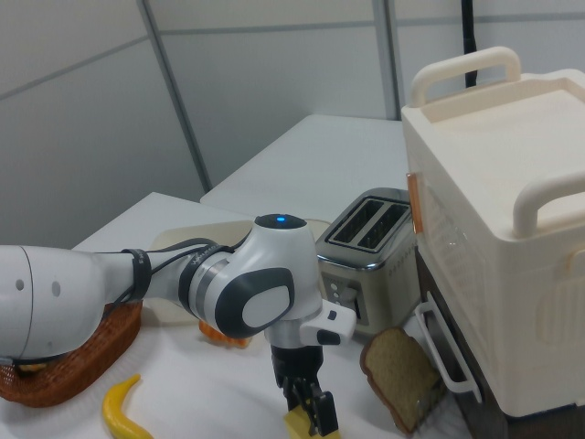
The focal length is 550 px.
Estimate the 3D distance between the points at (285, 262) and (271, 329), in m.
0.112
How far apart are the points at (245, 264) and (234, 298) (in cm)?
4.6
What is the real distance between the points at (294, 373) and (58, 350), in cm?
35.1
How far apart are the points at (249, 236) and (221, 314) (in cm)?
10.8
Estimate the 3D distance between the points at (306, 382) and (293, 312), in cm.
12.2
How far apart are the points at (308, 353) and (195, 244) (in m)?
0.219
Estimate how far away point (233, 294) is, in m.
0.660
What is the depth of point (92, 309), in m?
0.542
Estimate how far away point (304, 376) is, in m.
0.787
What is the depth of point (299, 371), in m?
0.783
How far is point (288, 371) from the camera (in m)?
0.786
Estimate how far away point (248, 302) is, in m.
0.663
